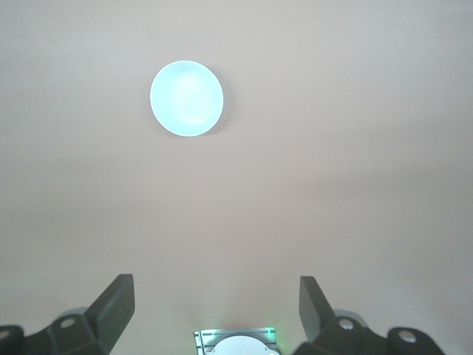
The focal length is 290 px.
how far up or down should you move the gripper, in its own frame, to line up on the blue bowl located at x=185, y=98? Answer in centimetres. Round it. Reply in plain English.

It's 16 cm up.

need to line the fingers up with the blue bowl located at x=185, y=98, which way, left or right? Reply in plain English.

Left!

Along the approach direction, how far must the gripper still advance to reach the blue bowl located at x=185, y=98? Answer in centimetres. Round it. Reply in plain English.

It's 36 cm.

